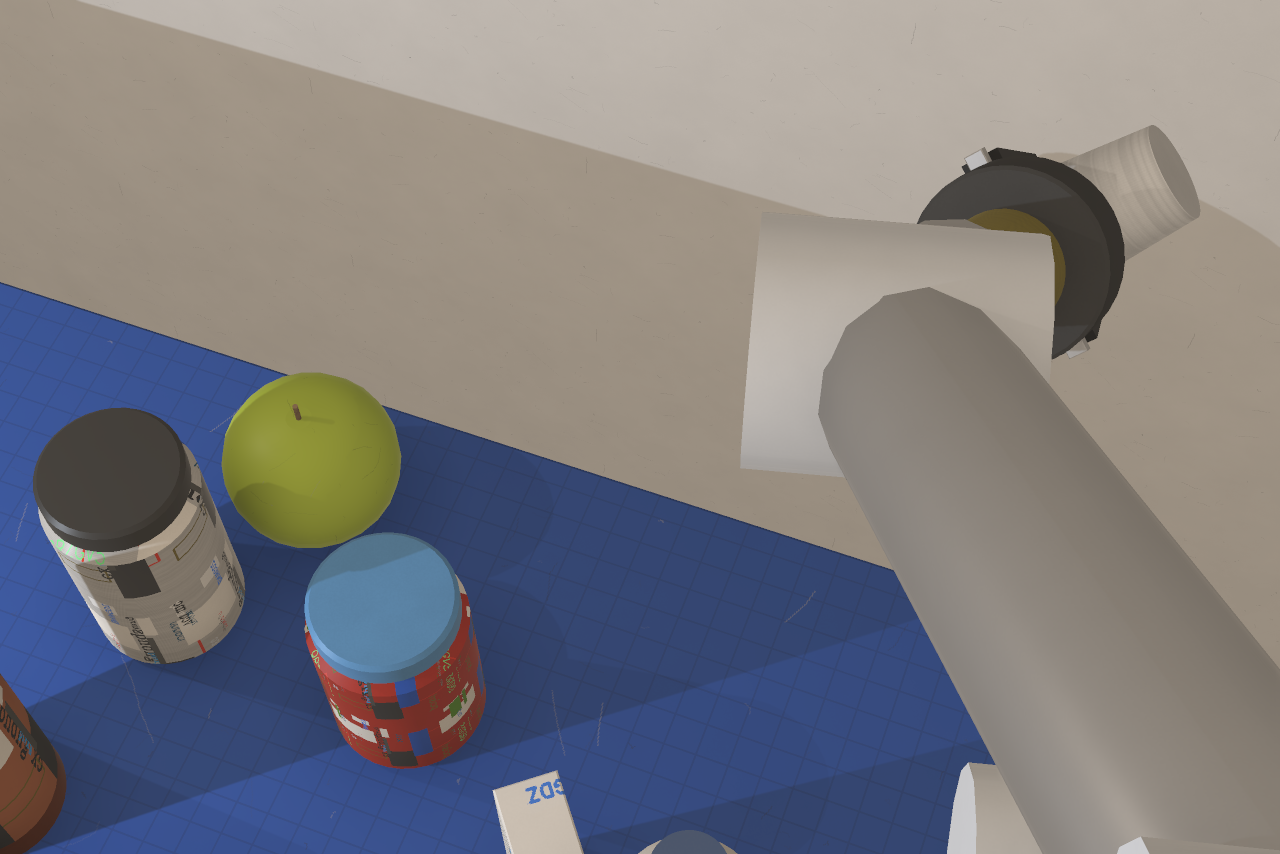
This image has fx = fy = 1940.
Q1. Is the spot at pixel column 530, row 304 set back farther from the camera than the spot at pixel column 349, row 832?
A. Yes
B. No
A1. A

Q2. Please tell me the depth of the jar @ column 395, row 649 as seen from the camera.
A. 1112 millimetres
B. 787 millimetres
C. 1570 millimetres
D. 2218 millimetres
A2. B

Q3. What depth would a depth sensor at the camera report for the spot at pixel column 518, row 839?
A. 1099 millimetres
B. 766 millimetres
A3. B

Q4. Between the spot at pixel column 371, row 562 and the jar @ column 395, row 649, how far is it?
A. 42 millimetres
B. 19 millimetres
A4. A

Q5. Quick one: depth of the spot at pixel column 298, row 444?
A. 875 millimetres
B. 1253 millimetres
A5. A

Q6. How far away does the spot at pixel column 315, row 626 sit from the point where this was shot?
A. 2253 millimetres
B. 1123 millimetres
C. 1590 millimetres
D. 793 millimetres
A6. D

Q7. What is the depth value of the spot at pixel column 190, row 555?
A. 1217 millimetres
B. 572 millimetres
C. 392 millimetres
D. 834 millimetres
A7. D

